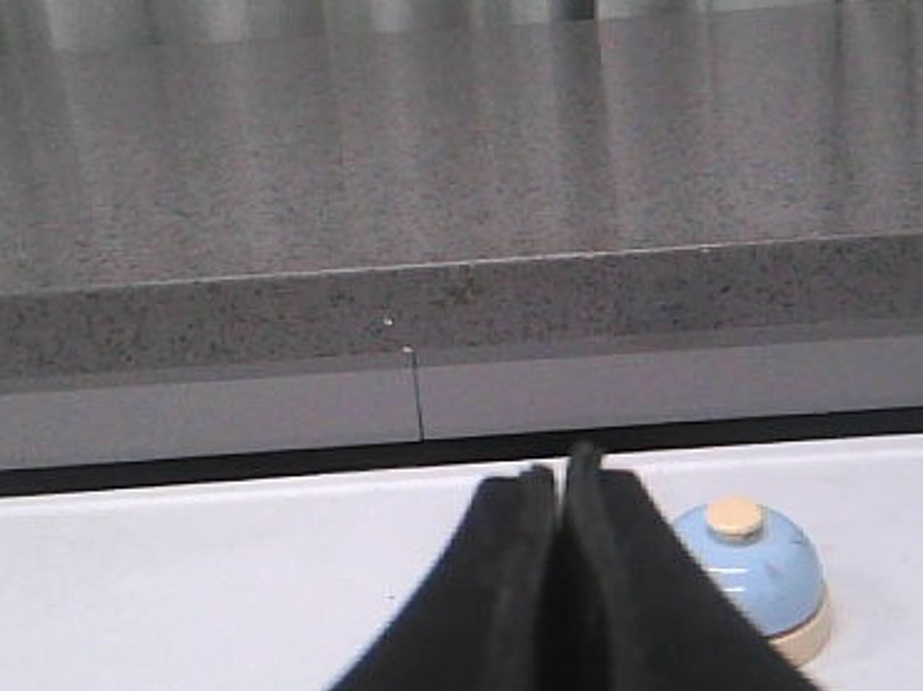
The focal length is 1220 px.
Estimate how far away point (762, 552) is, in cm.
40.8
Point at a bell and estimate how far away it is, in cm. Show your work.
Pixel: (752, 577)
Endpoints: (711, 501), (828, 634)
Apparent size = sqrt((828 - 711)**2 + (634 - 501)**2) = 177 px
Real size ~ 5.9 cm
Depth = focal length * real size / apparent size = 1220 * 5.9 / 177 = 40.7 cm
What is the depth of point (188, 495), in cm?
54.4
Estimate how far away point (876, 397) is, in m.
0.55
